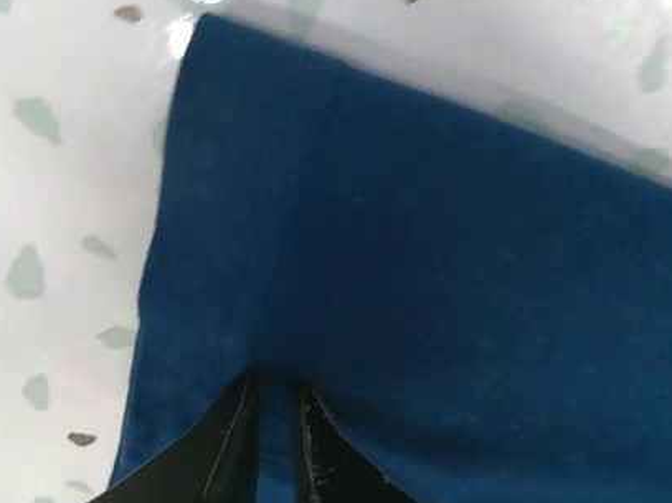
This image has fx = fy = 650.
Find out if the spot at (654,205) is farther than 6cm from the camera yes
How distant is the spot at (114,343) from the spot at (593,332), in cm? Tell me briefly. Straight line: 11.0cm.
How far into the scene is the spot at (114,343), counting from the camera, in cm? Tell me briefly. 15.7cm.
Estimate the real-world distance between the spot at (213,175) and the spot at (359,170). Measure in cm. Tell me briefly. Close to 3.0cm.
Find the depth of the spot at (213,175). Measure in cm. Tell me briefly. The depth is 13.0cm.
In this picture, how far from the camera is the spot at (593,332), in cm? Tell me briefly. Roughly 12.9cm.
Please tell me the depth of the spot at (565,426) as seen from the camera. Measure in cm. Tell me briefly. Estimated at 13.9cm.
